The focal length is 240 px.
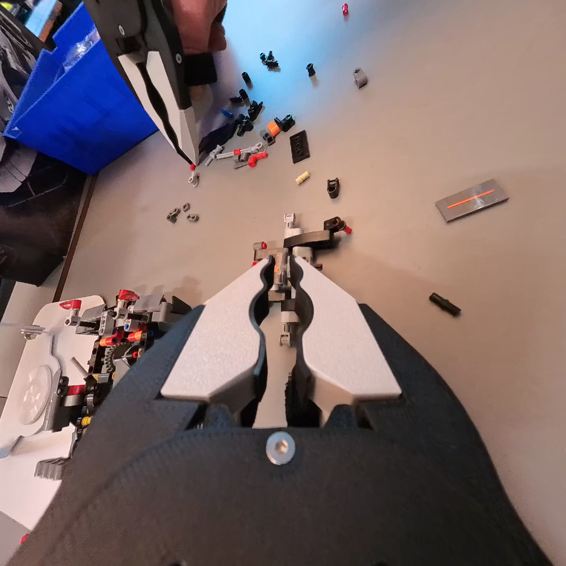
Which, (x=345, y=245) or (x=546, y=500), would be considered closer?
(x=546, y=500)

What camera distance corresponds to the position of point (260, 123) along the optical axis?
0.26m

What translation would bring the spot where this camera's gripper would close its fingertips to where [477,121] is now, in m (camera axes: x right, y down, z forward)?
(0.130, -0.093, 0.008)

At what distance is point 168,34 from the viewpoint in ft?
0.59

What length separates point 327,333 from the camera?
0.08 meters

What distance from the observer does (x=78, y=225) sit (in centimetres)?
38.1

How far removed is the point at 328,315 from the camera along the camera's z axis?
3.52 inches

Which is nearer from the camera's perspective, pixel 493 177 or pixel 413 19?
pixel 493 177

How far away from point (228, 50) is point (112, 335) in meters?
0.40

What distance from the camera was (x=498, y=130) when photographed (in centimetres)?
15.2

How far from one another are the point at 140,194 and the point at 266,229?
8.94 inches

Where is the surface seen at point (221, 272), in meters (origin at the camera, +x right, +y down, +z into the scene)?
(-0.057, -0.009, 0.221)

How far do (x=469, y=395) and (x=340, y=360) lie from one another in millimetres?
98

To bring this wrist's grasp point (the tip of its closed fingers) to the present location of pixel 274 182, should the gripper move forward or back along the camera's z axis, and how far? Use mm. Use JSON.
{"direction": "forward", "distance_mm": 73}

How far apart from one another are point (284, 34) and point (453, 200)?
30.4 cm

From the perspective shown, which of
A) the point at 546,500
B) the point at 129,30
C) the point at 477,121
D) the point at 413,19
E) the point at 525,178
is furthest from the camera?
the point at 413,19

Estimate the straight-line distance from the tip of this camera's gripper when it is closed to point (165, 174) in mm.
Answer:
258

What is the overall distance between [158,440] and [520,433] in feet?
0.50

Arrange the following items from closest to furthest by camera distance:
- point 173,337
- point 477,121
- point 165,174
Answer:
point 173,337
point 477,121
point 165,174

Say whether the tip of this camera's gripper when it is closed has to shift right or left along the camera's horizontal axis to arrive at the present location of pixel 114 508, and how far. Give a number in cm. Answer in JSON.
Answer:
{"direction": "left", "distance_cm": 3.0}

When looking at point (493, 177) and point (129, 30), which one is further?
point (129, 30)

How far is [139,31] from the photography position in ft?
0.60

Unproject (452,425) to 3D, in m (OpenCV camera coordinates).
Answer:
(0.040, 0.034, 0.056)

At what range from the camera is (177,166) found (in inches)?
12.06

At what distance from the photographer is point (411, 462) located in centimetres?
4.7

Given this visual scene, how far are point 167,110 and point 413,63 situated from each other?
22.4 centimetres

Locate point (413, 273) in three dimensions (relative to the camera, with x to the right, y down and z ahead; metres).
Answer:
(0.082, -0.006, 0.149)
